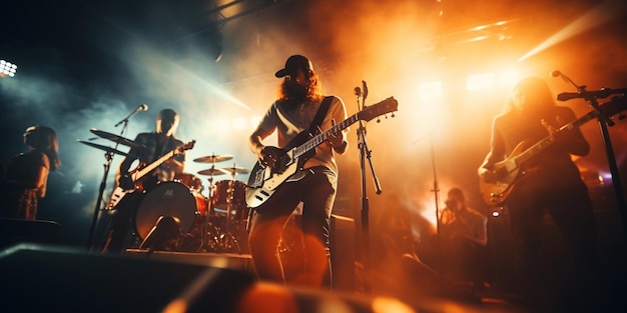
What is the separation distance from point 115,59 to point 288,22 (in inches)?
203

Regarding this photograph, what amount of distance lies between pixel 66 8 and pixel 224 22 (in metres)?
3.72

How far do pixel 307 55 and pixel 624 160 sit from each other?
792 centimetres

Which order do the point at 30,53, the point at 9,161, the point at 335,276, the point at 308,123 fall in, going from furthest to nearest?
the point at 30,53 > the point at 9,161 > the point at 335,276 > the point at 308,123

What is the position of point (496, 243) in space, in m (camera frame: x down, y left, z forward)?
(1.73, -3.63, 5.67)

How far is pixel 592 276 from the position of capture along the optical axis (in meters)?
2.73

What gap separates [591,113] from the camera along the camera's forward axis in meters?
3.07

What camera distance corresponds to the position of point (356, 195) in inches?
317

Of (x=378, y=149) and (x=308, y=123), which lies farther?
(x=378, y=149)

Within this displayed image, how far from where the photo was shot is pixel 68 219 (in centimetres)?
732

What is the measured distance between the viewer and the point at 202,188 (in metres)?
6.55

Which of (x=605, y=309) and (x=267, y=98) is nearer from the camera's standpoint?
(x=605, y=309)

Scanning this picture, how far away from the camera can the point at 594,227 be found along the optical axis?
2812 millimetres

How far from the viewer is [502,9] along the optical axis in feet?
20.2

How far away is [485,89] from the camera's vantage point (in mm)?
8328

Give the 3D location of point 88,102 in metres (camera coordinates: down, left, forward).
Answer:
(-1.60, 6.64, 8.42)

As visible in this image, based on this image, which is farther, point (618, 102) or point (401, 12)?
point (401, 12)

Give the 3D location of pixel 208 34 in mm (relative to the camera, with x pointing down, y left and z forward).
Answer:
(-3330, 2852, 7773)

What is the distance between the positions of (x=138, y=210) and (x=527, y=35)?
9.22 meters

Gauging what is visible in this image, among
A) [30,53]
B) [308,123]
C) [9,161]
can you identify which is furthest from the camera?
[30,53]

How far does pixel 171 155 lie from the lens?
16.1 ft

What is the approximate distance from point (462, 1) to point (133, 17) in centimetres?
801

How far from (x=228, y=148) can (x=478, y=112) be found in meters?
8.31
